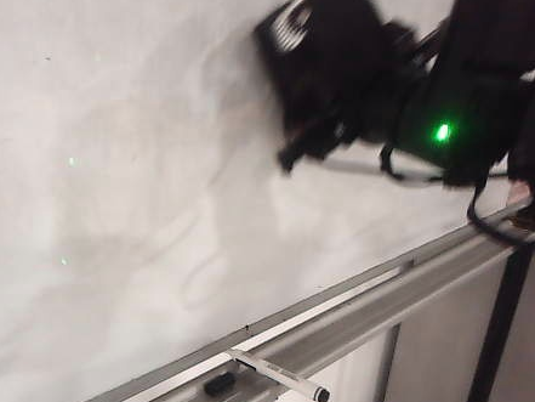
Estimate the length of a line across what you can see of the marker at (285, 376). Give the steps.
Real size ≈ 11.6 cm
Endpoints: (232, 349), (328, 399)
Size in the image = √((328 − 232)² + (399 − 349)²) = 108 px
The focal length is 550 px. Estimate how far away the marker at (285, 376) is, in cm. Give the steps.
Distance = focal length × real size / size in the image = 550 × 11.6 / 108 = 59.1 cm
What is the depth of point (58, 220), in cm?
40.5
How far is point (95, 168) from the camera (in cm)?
40.9
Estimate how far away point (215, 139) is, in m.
0.481
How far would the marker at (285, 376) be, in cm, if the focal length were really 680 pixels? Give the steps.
Distance = focal length × real size / size in the image = 680 × 11.6 / 108 = 73.0 cm
